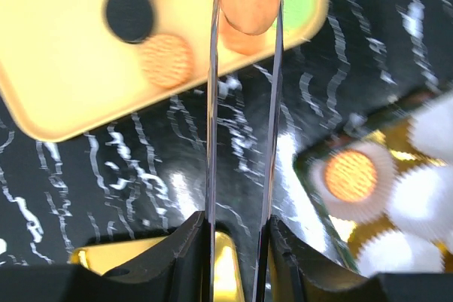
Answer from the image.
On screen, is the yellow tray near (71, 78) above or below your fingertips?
Above
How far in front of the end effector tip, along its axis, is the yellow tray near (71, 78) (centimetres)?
17.4 cm
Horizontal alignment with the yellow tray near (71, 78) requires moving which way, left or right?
Left
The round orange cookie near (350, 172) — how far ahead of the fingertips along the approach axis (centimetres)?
10.5 cm
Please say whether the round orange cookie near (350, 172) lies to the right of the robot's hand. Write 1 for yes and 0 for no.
1
